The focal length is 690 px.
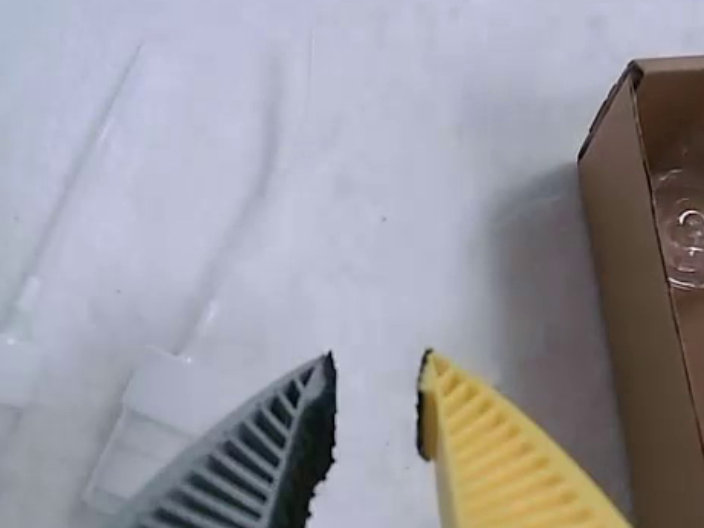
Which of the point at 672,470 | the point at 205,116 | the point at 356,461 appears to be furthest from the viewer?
the point at 205,116

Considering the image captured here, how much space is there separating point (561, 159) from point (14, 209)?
176 millimetres

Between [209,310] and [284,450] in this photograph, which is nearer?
[284,450]

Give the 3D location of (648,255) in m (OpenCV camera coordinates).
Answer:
(0.074, -0.002, 0.170)

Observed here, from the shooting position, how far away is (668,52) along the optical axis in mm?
242

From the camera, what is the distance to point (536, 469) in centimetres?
9.6

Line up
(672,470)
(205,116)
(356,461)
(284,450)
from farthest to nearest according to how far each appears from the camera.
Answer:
1. (205,116)
2. (356,461)
3. (672,470)
4. (284,450)

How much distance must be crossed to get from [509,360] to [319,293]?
6.1 cm

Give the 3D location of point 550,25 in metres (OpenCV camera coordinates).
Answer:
(0.072, -0.086, 0.248)

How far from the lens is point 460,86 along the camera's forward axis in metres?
0.239

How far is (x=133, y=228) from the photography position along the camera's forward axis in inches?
8.66

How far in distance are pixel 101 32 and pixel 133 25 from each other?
1.1cm

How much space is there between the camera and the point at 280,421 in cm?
10.9

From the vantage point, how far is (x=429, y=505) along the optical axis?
0.188 m

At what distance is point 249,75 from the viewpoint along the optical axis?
0.241 meters

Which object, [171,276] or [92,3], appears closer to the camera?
[171,276]

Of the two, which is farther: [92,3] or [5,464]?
[92,3]

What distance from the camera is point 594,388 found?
0.653 feet

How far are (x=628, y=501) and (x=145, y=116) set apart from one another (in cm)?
19.1

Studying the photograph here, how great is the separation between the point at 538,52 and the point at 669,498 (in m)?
0.155

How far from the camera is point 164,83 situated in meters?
0.240

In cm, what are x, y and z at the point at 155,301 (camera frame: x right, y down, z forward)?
(-5.9, 1.1, 21.1)

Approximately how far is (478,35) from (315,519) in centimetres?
17.1
